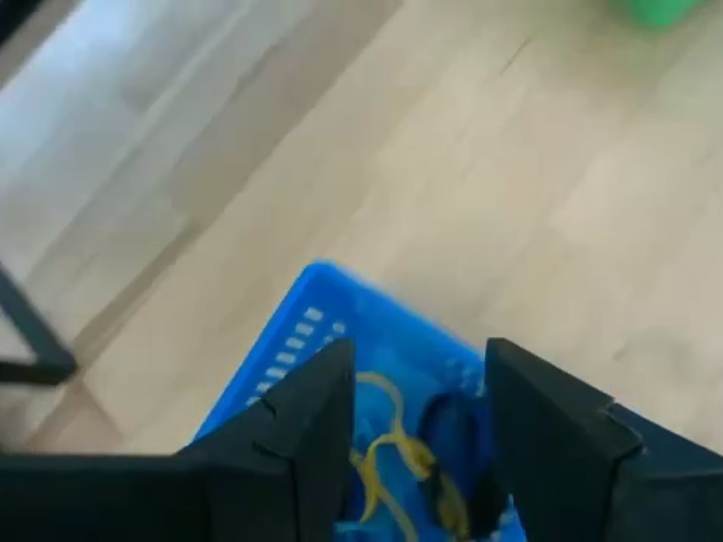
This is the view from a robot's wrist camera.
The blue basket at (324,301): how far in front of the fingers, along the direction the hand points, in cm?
It's 9 cm.
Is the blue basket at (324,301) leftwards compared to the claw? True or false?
True
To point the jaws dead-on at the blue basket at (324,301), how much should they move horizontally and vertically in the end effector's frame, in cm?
Move the gripper 3 cm left and 2 cm down.
